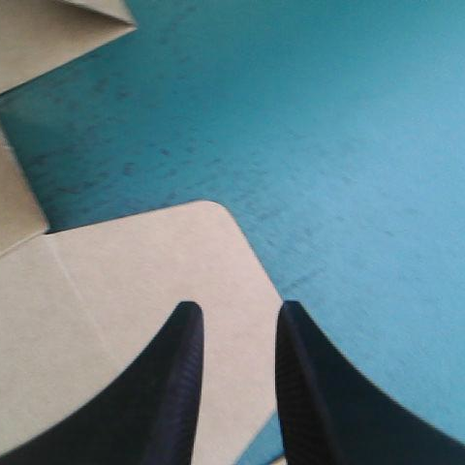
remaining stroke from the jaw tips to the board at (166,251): 167 mm
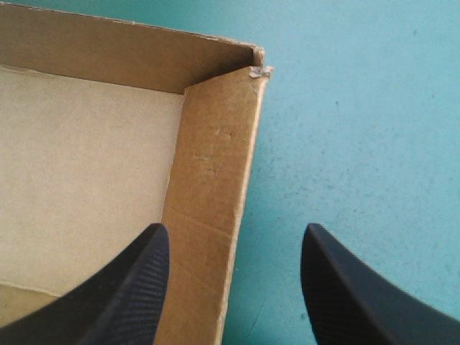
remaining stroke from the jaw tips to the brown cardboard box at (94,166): 154 mm
